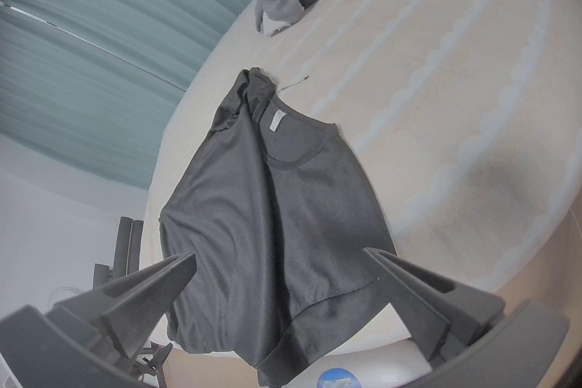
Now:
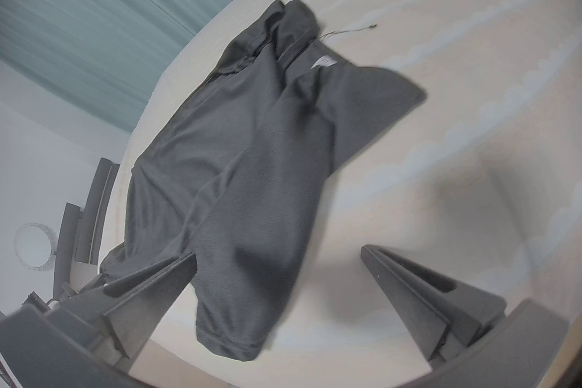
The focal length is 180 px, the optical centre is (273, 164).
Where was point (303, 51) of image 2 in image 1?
[267, 106]
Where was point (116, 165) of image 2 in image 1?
[138, 221]
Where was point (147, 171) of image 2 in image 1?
[174, 216]
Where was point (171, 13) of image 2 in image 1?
[159, 74]
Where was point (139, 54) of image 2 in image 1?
[138, 116]
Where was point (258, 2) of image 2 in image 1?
[231, 58]
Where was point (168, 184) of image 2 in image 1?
[195, 221]
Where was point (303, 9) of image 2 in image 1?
[259, 77]
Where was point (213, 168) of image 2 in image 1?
[226, 201]
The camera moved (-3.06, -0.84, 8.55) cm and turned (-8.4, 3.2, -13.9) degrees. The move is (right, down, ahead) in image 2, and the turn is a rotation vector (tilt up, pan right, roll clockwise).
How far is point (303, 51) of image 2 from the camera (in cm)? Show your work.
Match in image 1: (267, 106)
Lens distortion: too large to triangulate
Depth by eye ≈ 17.7 cm
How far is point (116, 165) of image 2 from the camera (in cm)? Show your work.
Match in image 1: (138, 221)
Lens distortion: too large to triangulate
Depth by eye ≈ 178.3 cm
